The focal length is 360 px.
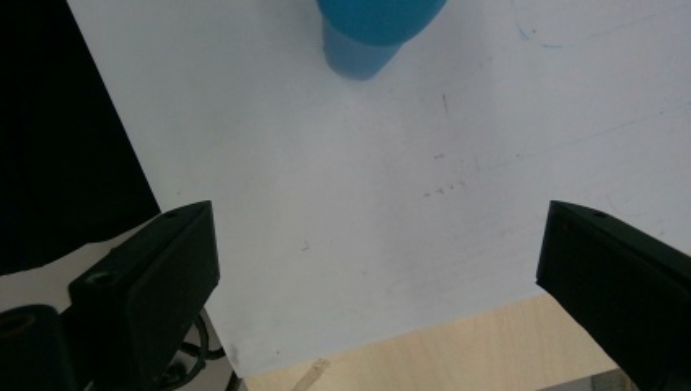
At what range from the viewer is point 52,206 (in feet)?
1.23

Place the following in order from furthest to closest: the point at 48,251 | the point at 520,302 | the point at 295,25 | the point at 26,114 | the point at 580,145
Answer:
1. the point at 48,251
2. the point at 26,114
3. the point at 520,302
4. the point at 580,145
5. the point at 295,25

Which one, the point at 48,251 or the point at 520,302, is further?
the point at 48,251

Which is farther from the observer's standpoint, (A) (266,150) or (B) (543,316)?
(B) (543,316)

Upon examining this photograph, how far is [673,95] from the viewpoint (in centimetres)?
26.6

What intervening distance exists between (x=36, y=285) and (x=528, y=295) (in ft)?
4.17

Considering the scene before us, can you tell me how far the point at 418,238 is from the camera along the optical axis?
0.951 ft

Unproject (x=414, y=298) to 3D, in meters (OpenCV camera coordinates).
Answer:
(0.059, 0.089, 0.301)

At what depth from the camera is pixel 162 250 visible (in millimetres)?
73

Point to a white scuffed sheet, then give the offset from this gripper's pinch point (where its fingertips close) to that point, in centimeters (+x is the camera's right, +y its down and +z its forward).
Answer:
[343,202], offset (-1.0, 0.0, 17.0)

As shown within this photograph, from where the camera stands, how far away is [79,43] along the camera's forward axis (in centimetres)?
40.0

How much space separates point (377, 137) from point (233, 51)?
0.12 meters

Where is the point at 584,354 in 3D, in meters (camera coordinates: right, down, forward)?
(0.218, 0.145, 0.320)

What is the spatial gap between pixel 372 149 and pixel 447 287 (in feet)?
0.44

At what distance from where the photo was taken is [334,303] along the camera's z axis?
302 millimetres

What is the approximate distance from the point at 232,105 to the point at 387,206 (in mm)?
142

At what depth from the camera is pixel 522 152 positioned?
27.5cm

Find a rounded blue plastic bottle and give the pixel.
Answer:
(375, 25)

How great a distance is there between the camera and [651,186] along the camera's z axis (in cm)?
28.1
